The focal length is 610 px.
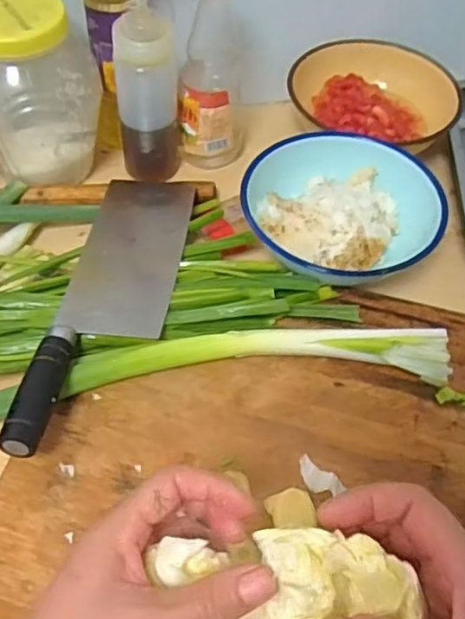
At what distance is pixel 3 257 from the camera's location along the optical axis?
0.541 m

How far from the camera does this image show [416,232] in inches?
21.69

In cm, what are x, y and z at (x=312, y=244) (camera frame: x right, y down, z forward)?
(7.0, -5.7, 53.7)

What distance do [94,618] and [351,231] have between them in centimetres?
37.8

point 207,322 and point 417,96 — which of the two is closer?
point 207,322

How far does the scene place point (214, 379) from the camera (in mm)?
483

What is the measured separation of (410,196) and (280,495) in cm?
29.6

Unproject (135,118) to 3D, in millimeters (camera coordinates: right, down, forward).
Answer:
(-92, -180, 568)

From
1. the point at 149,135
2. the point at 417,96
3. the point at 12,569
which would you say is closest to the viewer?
the point at 12,569

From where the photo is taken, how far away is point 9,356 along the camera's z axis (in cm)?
47.1

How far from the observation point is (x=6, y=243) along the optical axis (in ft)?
1.810

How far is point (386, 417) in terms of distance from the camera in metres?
0.473

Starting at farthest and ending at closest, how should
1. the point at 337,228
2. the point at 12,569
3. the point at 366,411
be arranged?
the point at 337,228 → the point at 366,411 → the point at 12,569

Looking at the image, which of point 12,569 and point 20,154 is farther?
point 20,154

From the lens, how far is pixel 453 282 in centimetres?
58.5

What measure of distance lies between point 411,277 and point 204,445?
0.268 m

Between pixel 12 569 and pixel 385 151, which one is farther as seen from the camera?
pixel 385 151

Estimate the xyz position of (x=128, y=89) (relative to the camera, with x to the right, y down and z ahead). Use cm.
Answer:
(-9.4, -19.9, 54.5)

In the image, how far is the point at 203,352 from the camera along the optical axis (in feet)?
1.554

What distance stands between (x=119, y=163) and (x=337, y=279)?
0.275 m

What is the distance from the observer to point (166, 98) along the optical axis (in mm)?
564

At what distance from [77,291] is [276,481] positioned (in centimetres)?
21.7

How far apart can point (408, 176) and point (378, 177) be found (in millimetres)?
31
